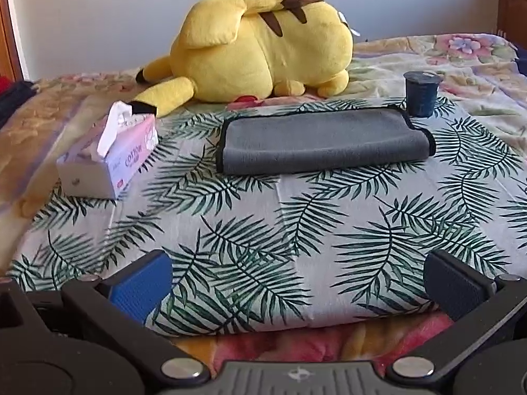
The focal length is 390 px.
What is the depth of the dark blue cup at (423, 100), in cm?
67.0
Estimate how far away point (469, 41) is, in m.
1.061
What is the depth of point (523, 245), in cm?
34.8
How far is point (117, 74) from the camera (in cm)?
96.9
